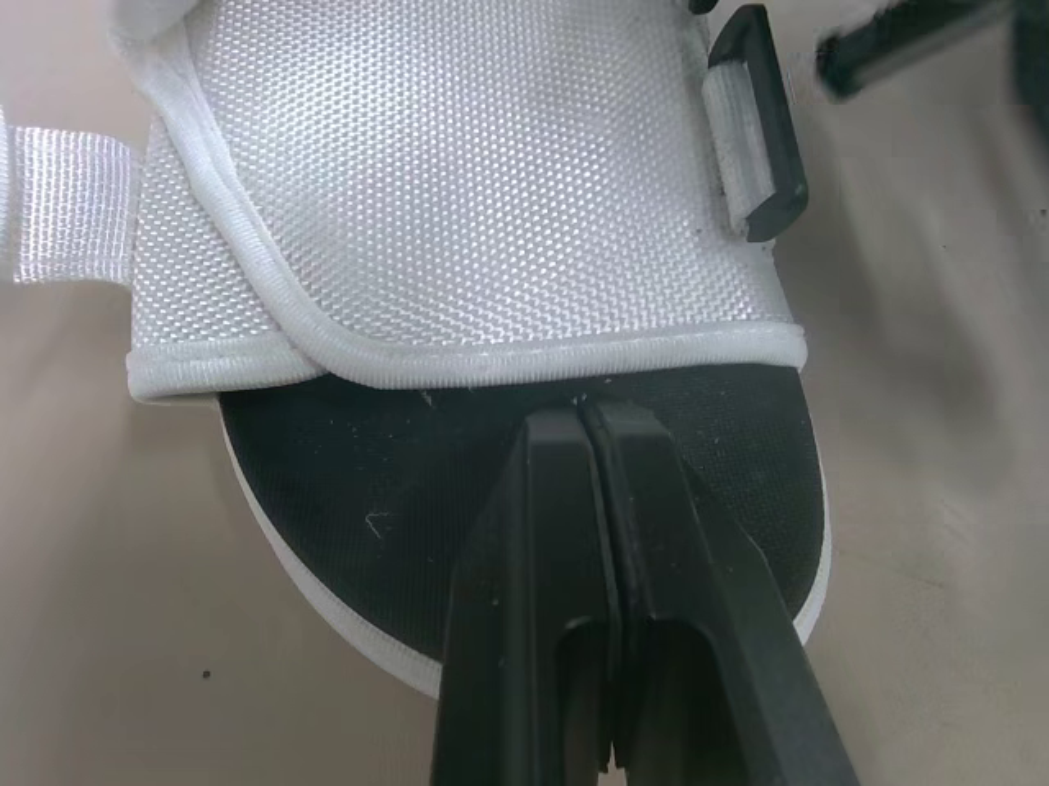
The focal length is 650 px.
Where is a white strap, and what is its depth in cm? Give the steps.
Position in the image: (71, 189)
Edge pixels: (66, 279), (69, 134)
Span in the image = sqrt((69 - 66)^2 + (279 - 134)^2) = 145 px
Real span: about 2.7 cm
Depth = focal length * real span / span in the image = 650 * 2.7 / 145 = 12.1 cm
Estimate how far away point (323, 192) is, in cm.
10.3
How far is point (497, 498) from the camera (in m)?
0.07
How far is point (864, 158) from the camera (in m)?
0.18
